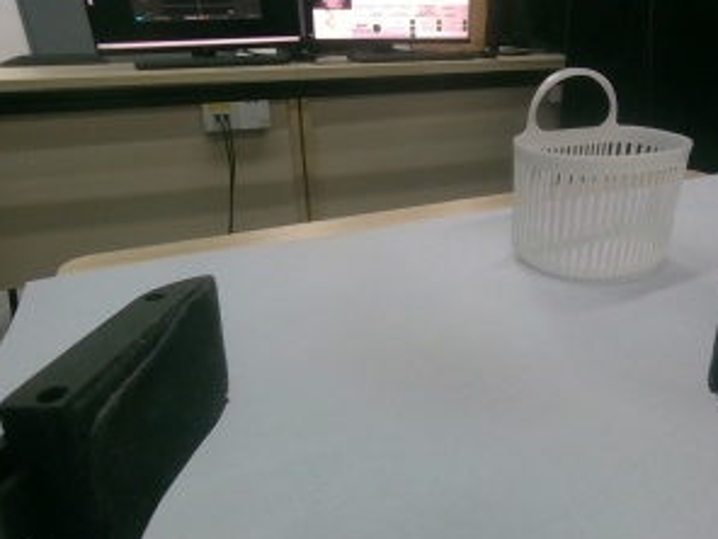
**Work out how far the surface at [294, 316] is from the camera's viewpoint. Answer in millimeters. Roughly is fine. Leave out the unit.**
357

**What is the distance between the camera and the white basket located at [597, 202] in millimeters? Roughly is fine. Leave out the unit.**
347

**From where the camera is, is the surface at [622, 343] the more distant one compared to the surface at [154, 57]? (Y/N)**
N

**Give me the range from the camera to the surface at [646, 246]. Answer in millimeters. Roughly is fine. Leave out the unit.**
367

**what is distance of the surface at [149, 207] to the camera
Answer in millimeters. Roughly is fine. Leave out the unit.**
1475

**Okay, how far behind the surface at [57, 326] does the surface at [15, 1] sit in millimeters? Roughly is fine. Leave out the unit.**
1881

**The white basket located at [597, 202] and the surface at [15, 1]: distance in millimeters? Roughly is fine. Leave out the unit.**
2652

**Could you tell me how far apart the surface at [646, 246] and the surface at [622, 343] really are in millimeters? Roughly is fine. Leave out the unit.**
103

